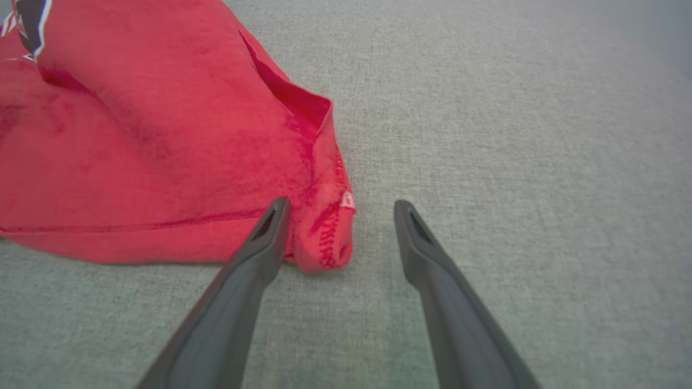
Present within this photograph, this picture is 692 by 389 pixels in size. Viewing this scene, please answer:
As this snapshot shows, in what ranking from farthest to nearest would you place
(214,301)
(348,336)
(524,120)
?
(524,120), (348,336), (214,301)

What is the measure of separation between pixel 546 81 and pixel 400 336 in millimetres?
187

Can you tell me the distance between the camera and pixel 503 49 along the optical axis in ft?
0.645

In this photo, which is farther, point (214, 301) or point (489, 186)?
point (489, 186)

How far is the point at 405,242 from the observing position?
0.087 metres

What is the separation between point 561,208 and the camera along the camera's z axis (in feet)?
0.385

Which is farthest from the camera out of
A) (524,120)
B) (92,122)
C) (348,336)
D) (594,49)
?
(594,49)

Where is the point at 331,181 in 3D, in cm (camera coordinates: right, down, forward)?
(-0.5, -0.4, 9.8)

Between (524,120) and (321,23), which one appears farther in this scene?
(321,23)

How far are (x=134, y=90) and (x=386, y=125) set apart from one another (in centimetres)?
11.7

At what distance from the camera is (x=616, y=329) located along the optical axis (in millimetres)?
93

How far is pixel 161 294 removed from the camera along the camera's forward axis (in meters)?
0.099

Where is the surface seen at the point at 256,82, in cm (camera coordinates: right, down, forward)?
(-4.1, -5.0, 12.1)

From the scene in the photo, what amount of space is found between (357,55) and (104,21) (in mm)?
138

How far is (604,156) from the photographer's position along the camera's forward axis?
5.27 inches

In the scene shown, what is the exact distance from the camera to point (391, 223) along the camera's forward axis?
112 mm

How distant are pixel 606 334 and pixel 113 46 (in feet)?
0.778

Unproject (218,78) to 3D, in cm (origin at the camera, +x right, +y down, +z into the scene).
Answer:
(-5.7, -5.1, 11.8)

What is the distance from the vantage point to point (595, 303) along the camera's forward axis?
9.7cm

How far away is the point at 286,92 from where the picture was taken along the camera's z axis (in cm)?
12.3

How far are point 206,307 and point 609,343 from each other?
136 mm

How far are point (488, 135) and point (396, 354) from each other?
0.382ft
